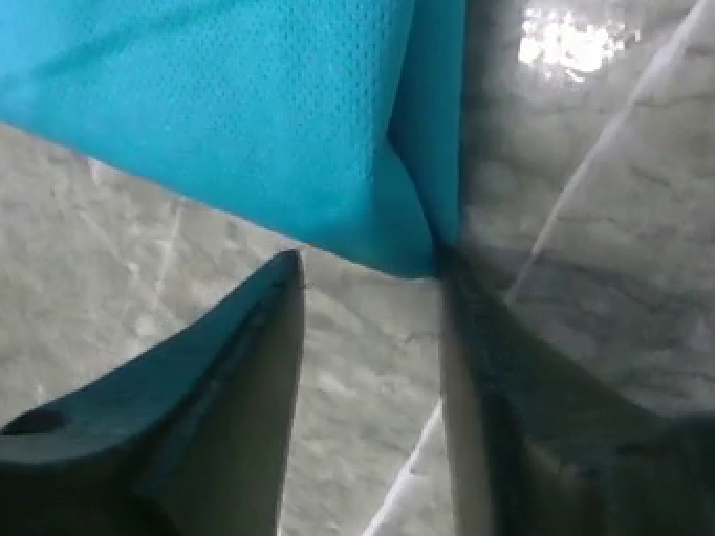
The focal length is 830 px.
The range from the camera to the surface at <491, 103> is 5.1 in.
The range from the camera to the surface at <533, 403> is 3.2 in.
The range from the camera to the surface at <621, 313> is 5.2 in.
